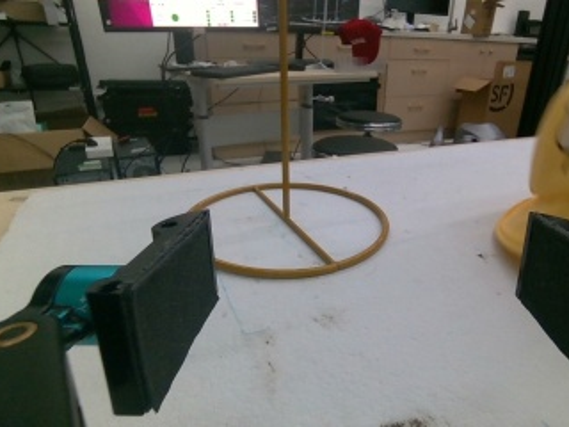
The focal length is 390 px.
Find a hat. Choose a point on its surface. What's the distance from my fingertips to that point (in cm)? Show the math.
Where the fingertips would meet: at (364, 234), depth ≈ 11.2 cm
Hat: at (358, 32), depth ≈ 172.0 cm
Ahead = object depth - fingertip depth = 172.0 - 11.2 = 160.8 cm
Right of the fingertips ≈ 12.7 cm
Down from the fingertips ≈ -80.8 cm
Distance = √(ahead² + right² + down²) = √(160.8² + 12.7² + (-80.8)²) = 180.4 cm
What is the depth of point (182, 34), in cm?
159.2
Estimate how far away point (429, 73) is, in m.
3.054
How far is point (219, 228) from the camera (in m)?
0.285
